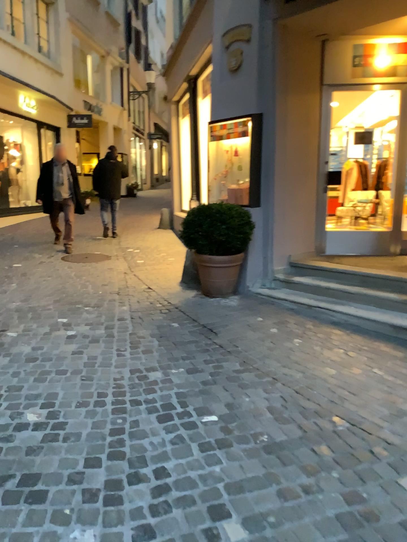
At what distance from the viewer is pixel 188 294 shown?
4836 mm

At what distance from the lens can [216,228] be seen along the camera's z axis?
14.7ft

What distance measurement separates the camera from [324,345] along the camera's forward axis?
138 inches

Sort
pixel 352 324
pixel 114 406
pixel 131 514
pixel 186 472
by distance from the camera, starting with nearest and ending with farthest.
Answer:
pixel 131 514 → pixel 186 472 → pixel 114 406 → pixel 352 324

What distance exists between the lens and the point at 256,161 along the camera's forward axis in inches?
189

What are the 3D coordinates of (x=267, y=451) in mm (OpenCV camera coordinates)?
(309, 892, 2146)

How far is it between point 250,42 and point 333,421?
3963 mm

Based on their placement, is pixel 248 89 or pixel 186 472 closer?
pixel 186 472

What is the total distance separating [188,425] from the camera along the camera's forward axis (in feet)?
7.70

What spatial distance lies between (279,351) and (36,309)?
2.30m

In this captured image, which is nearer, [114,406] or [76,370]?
[114,406]

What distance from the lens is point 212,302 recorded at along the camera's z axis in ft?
15.0

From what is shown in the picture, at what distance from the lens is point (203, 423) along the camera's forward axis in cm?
237

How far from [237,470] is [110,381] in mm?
1120

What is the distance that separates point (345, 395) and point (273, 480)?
966mm

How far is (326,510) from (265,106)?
3903 millimetres

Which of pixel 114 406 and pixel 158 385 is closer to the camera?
pixel 114 406

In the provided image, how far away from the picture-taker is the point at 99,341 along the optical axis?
3480mm

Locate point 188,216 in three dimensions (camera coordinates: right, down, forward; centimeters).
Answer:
(-15, -51, 466)

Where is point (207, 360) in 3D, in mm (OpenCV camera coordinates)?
(36, 679, 3201)

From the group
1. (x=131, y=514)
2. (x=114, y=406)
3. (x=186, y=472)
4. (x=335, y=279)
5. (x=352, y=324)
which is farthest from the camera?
(x=335, y=279)

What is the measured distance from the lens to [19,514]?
171 cm

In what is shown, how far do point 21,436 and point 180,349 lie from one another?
1389 mm
